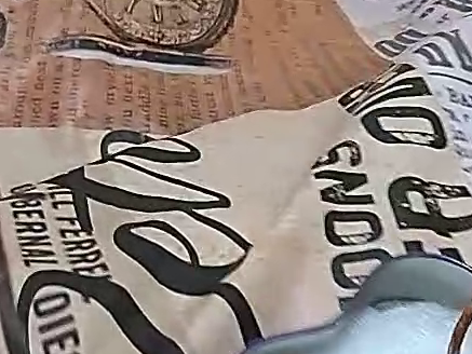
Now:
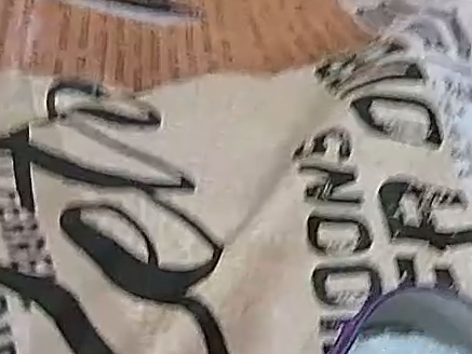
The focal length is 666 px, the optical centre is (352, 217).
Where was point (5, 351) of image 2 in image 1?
[69, 336]
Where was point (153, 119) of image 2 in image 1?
[193, 153]
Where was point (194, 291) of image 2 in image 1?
[228, 280]
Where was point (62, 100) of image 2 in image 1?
[113, 147]
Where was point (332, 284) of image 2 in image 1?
[348, 268]
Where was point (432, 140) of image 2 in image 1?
[438, 143]
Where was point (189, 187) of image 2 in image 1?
[225, 203]
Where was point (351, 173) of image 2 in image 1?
[362, 175]
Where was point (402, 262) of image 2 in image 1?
[410, 245]
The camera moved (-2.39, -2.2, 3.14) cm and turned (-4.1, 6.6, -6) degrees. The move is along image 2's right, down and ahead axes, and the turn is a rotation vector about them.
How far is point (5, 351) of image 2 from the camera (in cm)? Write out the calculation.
Match in image 1: (69, 336)
Lens distortion: too large to triangulate
Depth by eye ≈ 15.6 cm
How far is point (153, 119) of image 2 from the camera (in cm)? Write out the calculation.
Match in image 1: (193, 153)
Lens distortion: too large to triangulate
Depth by eye ≈ 27.9 cm
